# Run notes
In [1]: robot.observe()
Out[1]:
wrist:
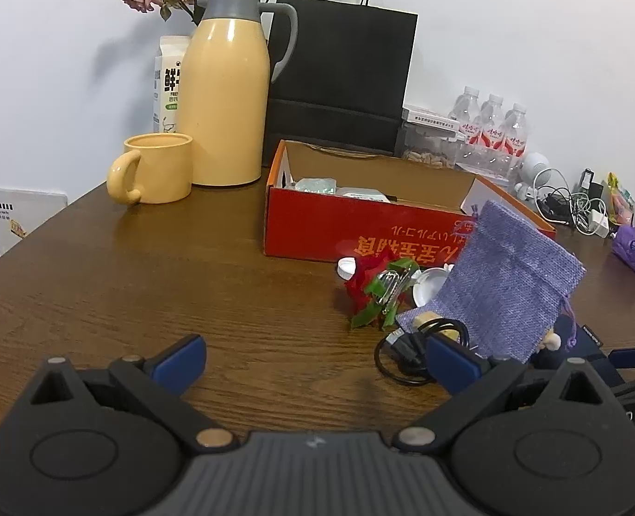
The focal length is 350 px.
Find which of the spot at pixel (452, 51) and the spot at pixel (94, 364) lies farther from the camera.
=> The spot at pixel (452, 51).
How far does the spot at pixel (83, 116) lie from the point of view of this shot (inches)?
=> 26.2in.
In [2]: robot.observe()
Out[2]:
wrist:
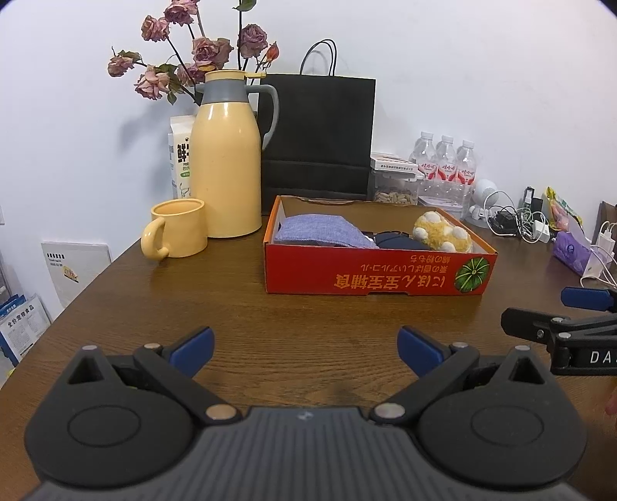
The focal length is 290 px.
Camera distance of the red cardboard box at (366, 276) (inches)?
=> 14.1in.
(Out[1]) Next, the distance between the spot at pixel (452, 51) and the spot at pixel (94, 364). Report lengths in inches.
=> 31.0in.
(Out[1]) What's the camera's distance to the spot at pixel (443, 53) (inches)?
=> 23.8in.
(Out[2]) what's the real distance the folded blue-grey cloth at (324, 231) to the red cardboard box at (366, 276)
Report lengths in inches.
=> 3.1in.
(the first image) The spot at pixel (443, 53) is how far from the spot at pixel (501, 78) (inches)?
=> 5.9in.
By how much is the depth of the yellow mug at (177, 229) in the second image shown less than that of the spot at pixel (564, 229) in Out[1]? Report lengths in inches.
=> 7.3in.
